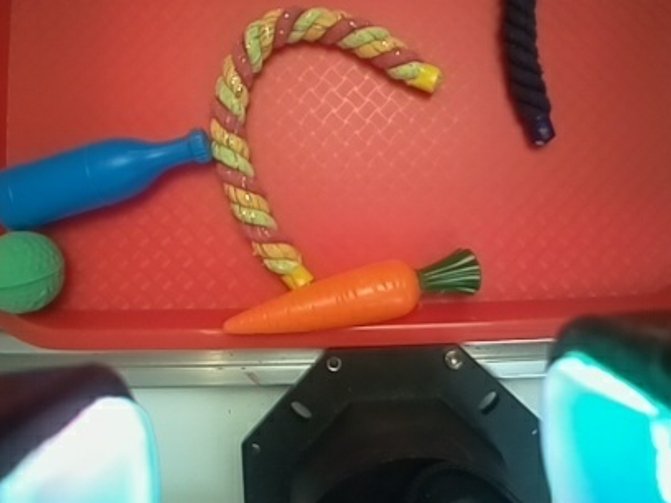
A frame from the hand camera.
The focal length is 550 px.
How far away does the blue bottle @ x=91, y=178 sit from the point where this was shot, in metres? It's about 0.258 metres away.
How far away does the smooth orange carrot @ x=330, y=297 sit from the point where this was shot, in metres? It's about 0.260 metres away.
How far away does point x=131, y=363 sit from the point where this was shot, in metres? It's about 0.280 metres away.
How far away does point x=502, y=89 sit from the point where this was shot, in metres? It's about 0.284 metres away.
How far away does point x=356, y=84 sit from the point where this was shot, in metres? It's about 0.284 metres away.
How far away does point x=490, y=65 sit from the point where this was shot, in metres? It's about 0.284 metres away.
